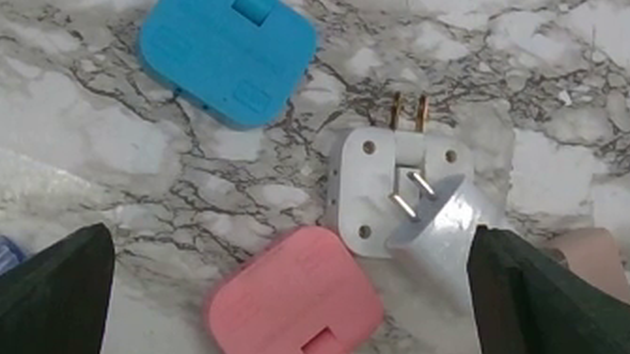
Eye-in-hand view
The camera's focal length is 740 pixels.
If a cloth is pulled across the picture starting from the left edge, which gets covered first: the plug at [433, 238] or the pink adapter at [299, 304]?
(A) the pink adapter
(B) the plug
A

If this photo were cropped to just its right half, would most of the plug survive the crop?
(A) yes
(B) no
A

